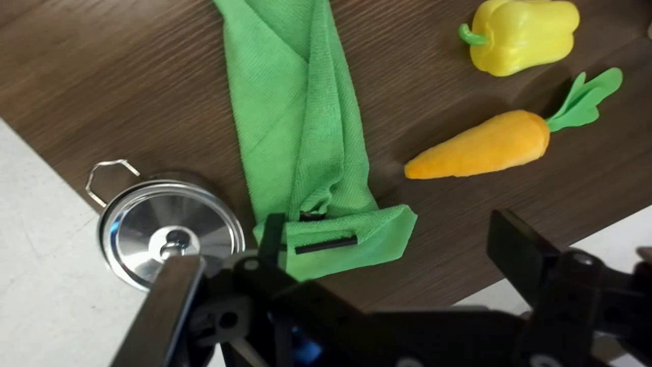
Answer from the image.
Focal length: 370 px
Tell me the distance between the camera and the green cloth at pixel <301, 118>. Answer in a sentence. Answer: In camera coordinates, the green cloth at pixel <301, 118> has a depth of 27.6cm.
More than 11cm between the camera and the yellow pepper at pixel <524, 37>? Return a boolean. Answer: True
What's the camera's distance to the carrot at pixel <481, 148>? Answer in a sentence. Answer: Looking through the camera, the carrot at pixel <481, 148> is about 28.7cm away.
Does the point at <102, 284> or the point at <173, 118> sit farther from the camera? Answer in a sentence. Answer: Of the pair the point at <102, 284> and the point at <173, 118>, the one farther out is the point at <102, 284>.
